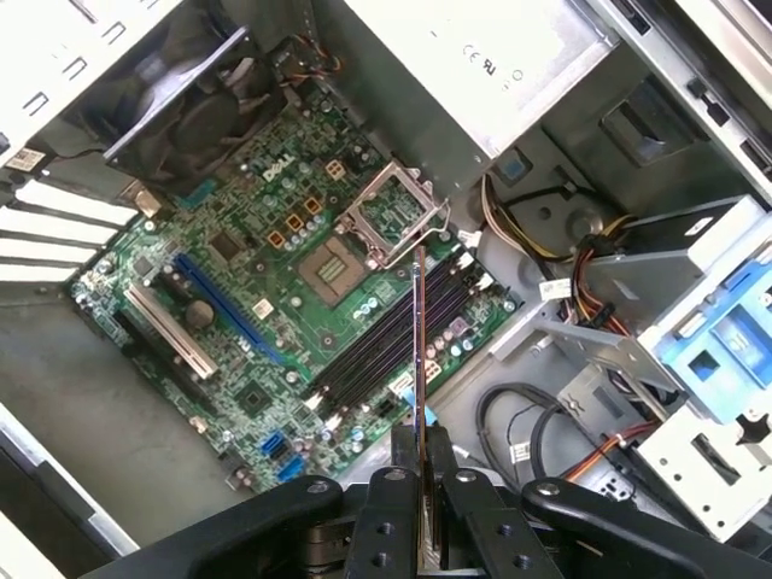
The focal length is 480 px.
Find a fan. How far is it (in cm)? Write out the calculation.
Pixel: (194, 91)
Edge pixels: (112, 166), (250, 40)
Span in the image = sqrt((250 - 112)**2 + (166 - 40)**2) = 187 px
Actual span ~ 8.7 cm
Depth = focal length * actual span / span in the image = 480 * 8.7 / 187 = 22.3 cm
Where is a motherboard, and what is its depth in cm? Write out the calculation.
Pixel: (258, 300)
Edge pixels: (172, 403), (427, 183)
Span in the image = sqrt((427 - 172)**2 + (403 - 183)**2) = 337 px
Actual span ~ 25.0 cm
Depth = focal length * actual span / span in the image = 480 * 25.0 / 337 = 35.6 cm
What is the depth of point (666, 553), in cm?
8.4
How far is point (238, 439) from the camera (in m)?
0.36
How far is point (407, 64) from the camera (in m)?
0.22
